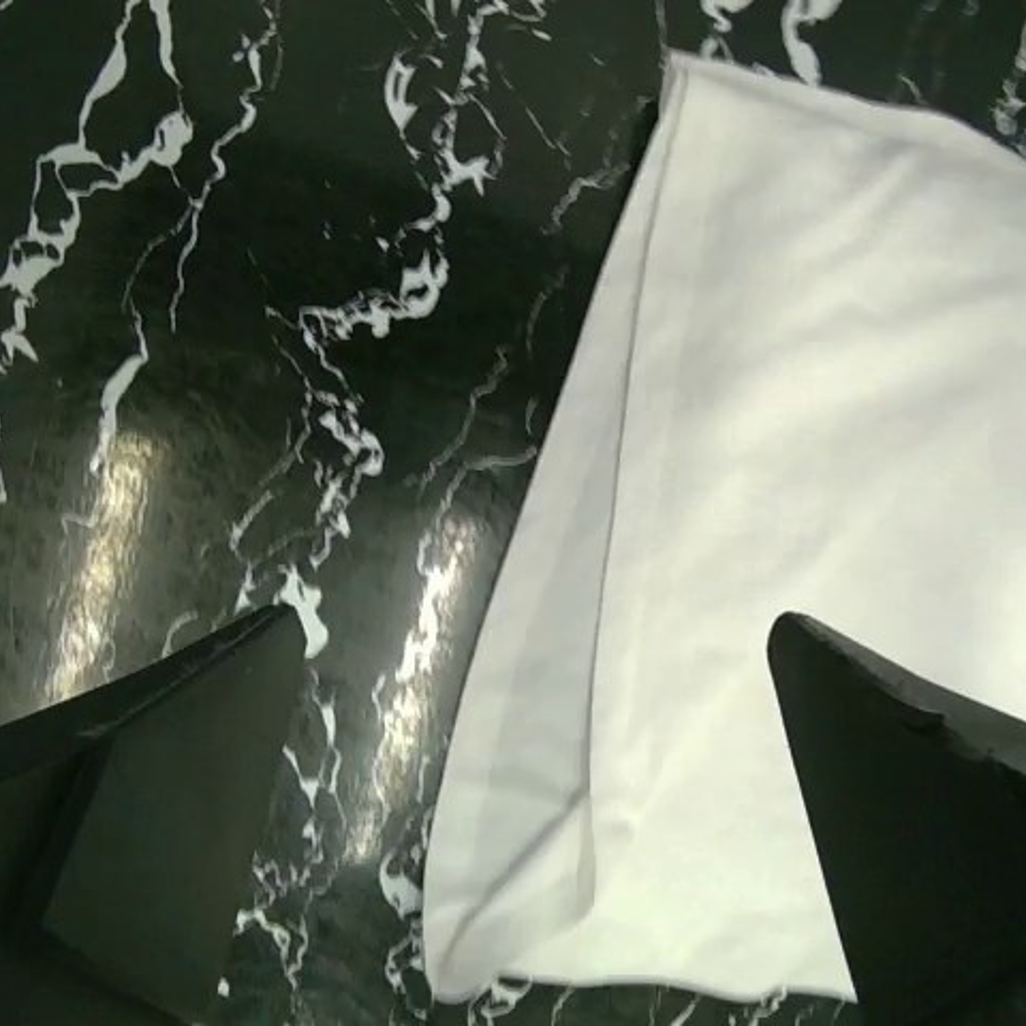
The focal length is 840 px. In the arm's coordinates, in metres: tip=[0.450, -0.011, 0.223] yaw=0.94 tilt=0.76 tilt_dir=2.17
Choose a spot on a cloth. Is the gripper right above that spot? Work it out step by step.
Cloth: at (896, 390)
Spot straight below the gripper: (389, 486)
Gap right in the image ~ 0.249 m
Gap up in the image ~ 0.043 m
Image right, in the arm's axes = (cos(yaw), sin(yaw)) = (cos(0.94), sin(0.94)) = (0.590, 0.808)
Image up, in the arm's axes = (-sin(yaw), cos(yaw)) = (-0.808, 0.590)
Move = gap right * image right + gap up * image up = 0.249 * (0.590, 0.808) + 0.043 * (-0.808, 0.590) = (0.112, 0.227) m
Target = tip + move = (0.450, -0.011) + (0.112, 0.227) = (0.562, 0.216) m
Distance to move = sqrt(0.112**2 + 0.227**2) = 0.253 m
Lined up (within 0.02 m)? 0.253 >= 0.02, so no
